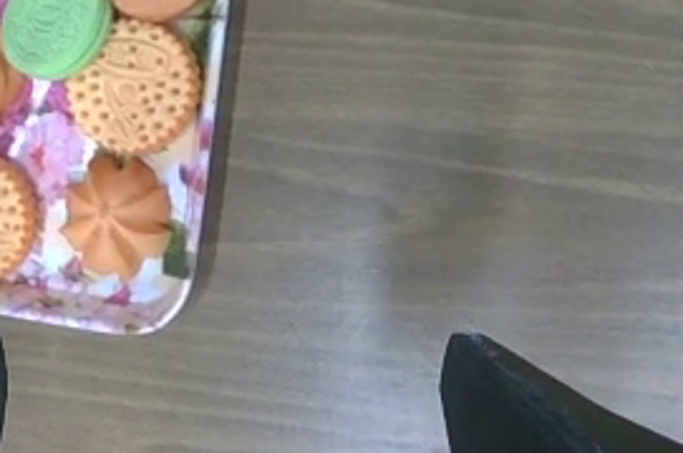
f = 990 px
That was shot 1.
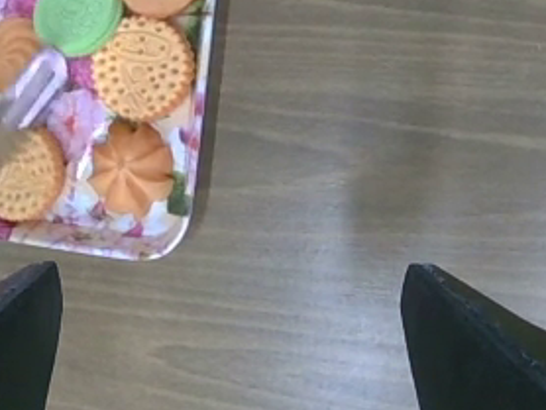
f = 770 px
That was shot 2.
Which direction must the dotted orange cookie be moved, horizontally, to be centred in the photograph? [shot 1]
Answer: right
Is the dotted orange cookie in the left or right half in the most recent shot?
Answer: left
